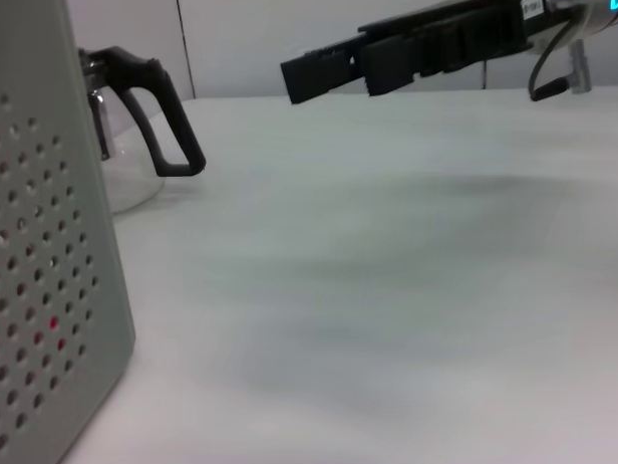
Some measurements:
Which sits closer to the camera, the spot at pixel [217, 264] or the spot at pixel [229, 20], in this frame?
the spot at pixel [217, 264]
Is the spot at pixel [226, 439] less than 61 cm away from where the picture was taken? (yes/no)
yes
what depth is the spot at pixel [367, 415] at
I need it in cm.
25.6 cm
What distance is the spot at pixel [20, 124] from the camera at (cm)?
21.0 cm
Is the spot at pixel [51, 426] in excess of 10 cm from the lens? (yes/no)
yes
